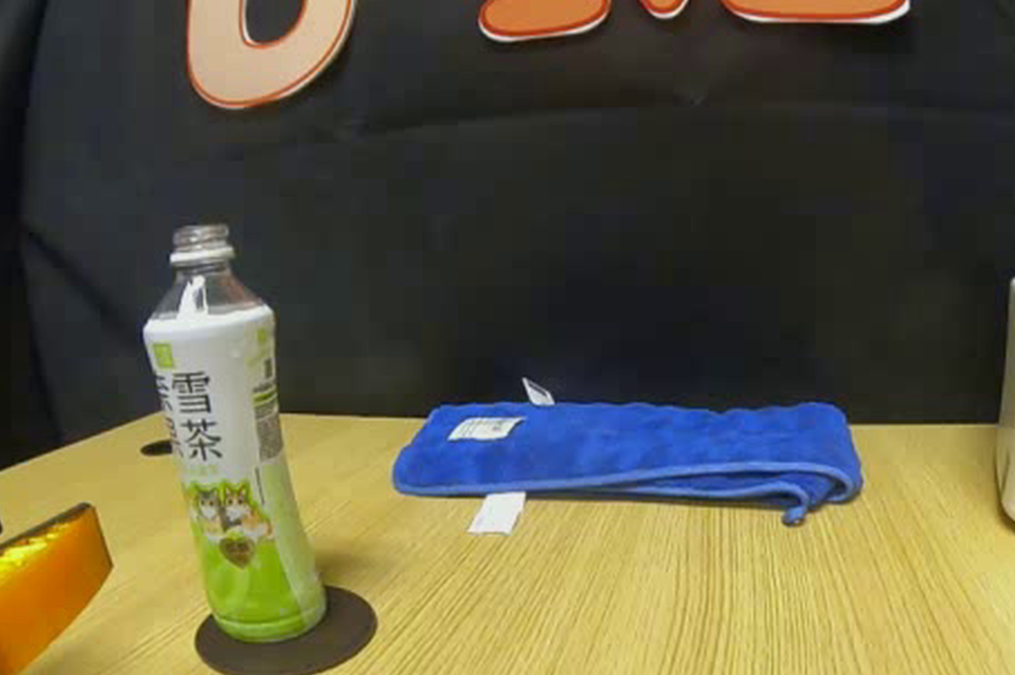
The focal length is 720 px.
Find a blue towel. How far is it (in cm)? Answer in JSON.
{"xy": [627, 450], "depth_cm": 52.6}
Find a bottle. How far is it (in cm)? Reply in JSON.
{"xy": [209, 334], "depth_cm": 25.4}
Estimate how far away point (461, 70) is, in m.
0.60
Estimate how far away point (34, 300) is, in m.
0.75
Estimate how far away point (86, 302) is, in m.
0.83
